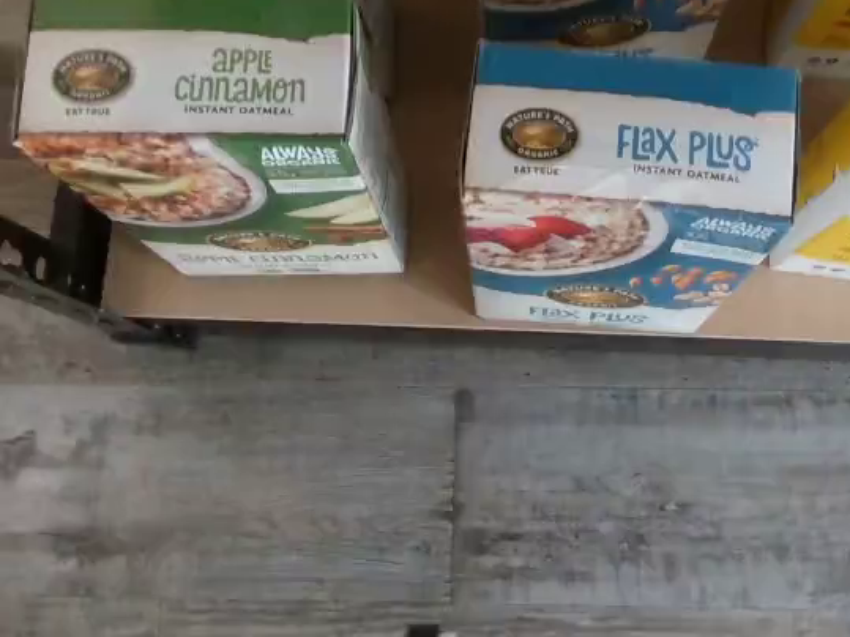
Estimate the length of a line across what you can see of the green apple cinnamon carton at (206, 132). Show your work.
Actual size ≈ 13.9 cm
Opposite edges: (13, 132), (380, 132)
Apparent size = 380 − 13 = 367 px
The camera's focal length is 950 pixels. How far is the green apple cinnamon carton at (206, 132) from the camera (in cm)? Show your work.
Distance from the camera = focal length × actual size ÷ apparent size = 950 × 13.9 ÷ 367 = 36.0 cm
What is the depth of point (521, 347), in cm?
61.9
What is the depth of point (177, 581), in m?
0.59
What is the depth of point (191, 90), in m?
0.36
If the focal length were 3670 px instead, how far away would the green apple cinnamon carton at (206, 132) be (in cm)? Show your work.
Distance from the camera = focal length × actual size ÷ apparent size = 3670 × 13.9 ÷ 367 = 139.0 cm
